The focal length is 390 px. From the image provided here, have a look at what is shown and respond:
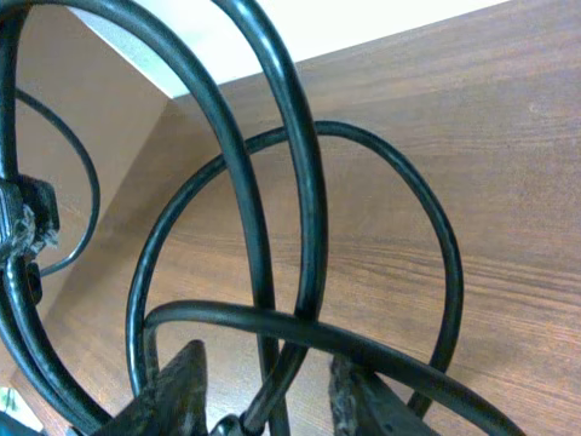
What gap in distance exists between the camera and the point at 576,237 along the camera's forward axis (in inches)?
14.02

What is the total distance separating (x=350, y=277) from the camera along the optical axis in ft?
1.536

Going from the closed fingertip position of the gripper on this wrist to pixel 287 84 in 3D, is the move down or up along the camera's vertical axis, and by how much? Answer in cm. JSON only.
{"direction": "up", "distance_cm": 6.4}

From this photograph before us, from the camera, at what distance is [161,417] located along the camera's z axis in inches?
2.36

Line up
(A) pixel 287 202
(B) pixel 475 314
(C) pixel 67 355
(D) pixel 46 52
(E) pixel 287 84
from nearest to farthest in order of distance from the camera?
1. (E) pixel 287 84
2. (B) pixel 475 314
3. (A) pixel 287 202
4. (C) pixel 67 355
5. (D) pixel 46 52

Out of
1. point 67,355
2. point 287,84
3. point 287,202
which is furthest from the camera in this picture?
point 67,355

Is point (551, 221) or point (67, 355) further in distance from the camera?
point (67, 355)

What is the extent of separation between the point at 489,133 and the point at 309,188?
1.430 ft

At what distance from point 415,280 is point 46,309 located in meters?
0.854

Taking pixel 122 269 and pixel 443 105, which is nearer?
pixel 443 105

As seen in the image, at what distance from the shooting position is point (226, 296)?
1.884ft

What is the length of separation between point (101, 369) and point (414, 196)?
585 mm

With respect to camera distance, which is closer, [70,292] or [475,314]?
[475,314]

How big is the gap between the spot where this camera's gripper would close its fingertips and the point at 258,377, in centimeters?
41.4

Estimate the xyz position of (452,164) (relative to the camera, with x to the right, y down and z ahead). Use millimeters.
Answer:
(188, -63, 467)

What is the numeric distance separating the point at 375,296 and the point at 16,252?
0.381 meters

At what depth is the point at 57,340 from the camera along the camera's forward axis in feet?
2.627

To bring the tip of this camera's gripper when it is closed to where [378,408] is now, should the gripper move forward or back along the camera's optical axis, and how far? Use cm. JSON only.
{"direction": "back", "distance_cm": 3.2}

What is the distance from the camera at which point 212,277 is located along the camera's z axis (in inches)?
24.07

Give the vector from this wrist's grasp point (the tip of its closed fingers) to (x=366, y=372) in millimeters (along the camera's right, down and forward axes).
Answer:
(19, -5, -18)

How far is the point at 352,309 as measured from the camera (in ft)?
1.467

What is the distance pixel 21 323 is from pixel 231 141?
85mm

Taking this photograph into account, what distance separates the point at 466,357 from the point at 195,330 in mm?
373

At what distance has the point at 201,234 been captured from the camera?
0.687m

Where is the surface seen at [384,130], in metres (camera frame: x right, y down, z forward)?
(0.131, -0.123, 0.557)

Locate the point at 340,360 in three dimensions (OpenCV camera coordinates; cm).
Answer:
(1.1, 3.0, 8.4)

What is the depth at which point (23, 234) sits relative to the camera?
103mm
